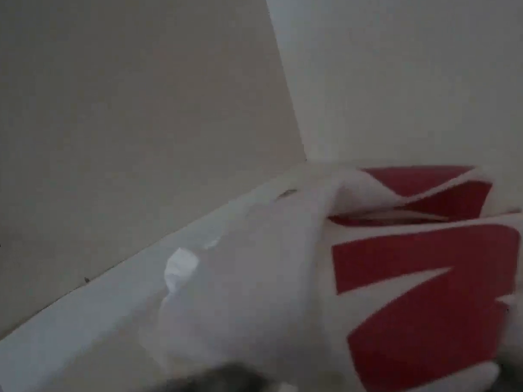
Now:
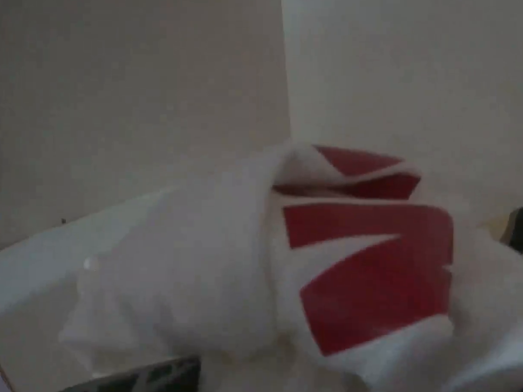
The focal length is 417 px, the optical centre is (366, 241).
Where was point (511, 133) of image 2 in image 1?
out of view
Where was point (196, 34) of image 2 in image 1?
[187, 67]
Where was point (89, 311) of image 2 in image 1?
moved
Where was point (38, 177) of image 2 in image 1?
[52, 241]
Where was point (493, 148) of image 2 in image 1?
[518, 130]
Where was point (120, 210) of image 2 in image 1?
[141, 260]
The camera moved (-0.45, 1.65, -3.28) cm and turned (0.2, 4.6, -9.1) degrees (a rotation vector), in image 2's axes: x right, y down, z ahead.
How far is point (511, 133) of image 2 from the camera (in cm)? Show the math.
In image 1: out of view, so can't triangulate
Estimated depth: about 50.1 cm
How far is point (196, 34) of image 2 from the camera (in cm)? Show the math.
In image 1: (187, 67)
Lens distortion: too large to triangulate
Estimated depth: about 53.7 cm
